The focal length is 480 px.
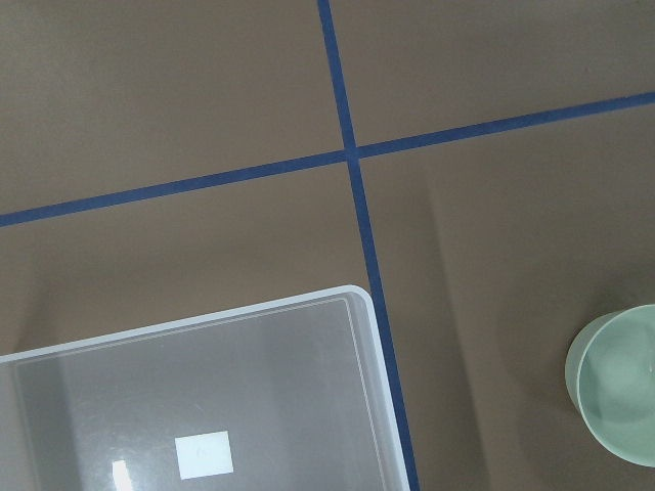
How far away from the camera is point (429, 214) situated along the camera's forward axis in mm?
397

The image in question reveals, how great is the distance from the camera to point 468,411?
1.291 feet

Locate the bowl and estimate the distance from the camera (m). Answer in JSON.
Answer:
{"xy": [619, 399], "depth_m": 0.390}

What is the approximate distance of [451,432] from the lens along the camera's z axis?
393 millimetres

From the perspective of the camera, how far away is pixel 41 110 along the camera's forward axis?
1.328 ft

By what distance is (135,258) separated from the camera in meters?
0.401

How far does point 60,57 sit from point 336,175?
256 mm

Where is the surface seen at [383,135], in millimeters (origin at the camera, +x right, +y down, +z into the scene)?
(46, -95, 399)

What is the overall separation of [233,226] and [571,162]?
11.28 inches

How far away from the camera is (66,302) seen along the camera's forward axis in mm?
402

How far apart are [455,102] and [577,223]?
14.2cm

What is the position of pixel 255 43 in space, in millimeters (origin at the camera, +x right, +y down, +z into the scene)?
(-61, -173, 402)

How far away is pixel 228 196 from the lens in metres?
0.400

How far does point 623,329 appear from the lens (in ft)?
1.279

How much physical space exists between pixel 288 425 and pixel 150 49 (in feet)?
1.105
